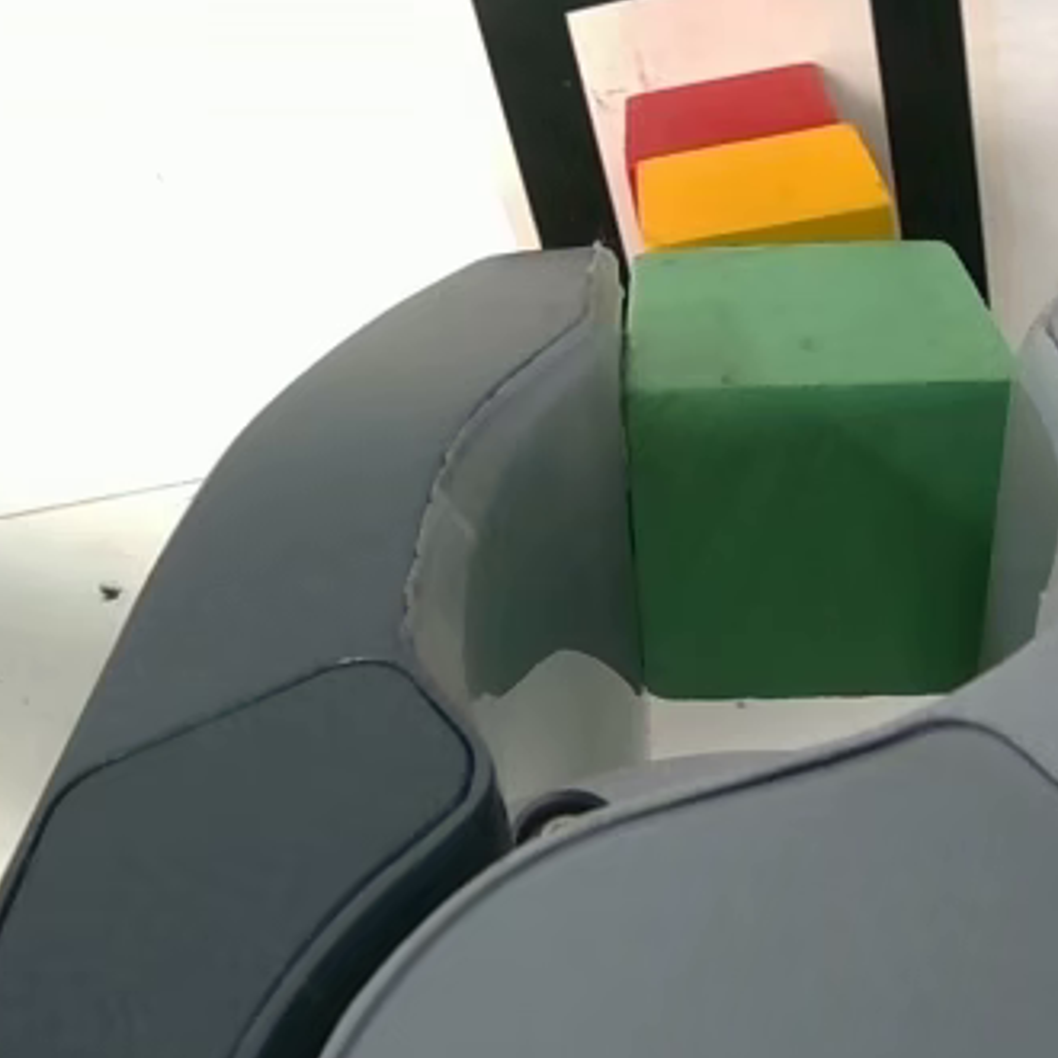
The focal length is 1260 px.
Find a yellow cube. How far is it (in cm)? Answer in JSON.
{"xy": [806, 184], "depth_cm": 20.5}
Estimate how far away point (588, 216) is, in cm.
28.0
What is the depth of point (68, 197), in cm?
27.8
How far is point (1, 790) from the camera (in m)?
0.372
